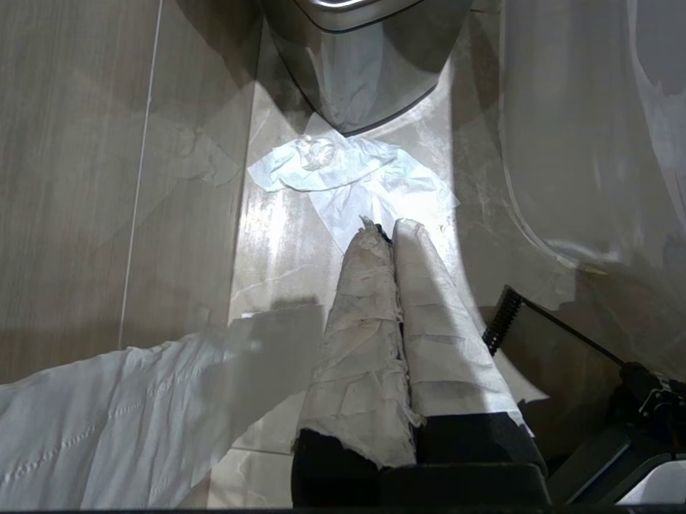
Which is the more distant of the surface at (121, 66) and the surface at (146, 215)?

the surface at (146, 215)

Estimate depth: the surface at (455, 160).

24.6 in

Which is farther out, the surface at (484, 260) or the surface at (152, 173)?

the surface at (484, 260)

